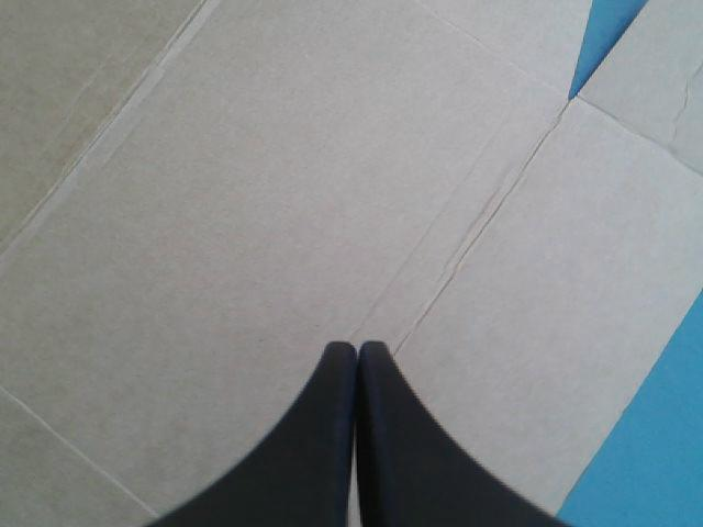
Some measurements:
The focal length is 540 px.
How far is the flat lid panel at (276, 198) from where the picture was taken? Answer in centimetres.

26.8 cm

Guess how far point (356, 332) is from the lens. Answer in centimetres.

25.9 cm

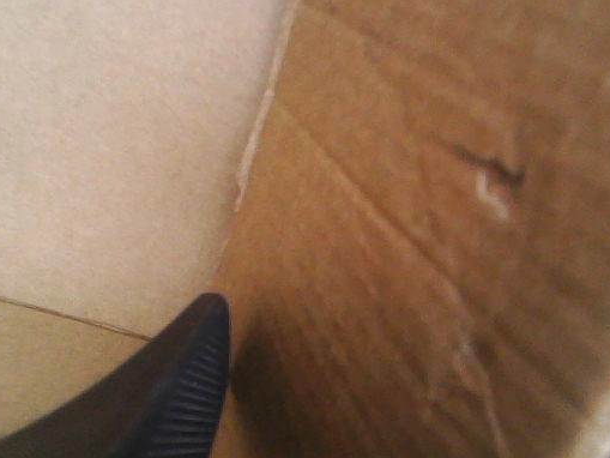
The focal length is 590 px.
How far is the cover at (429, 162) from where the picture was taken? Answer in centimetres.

7.7 cm

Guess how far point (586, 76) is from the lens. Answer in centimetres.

5.7 cm

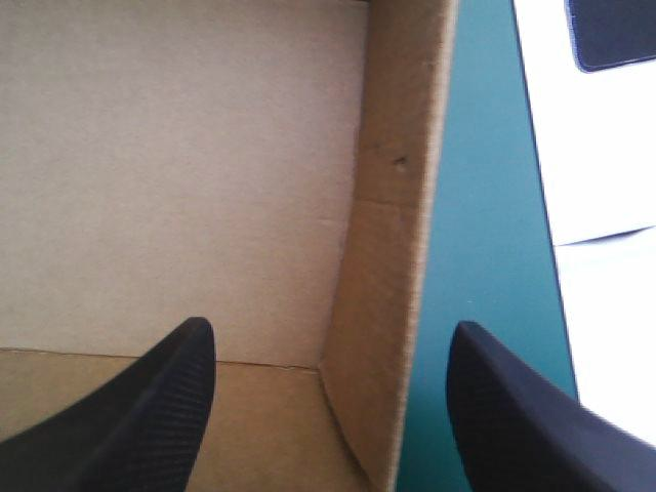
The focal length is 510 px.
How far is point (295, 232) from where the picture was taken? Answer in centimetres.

25.1 cm

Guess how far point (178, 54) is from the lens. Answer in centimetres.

24.4 cm

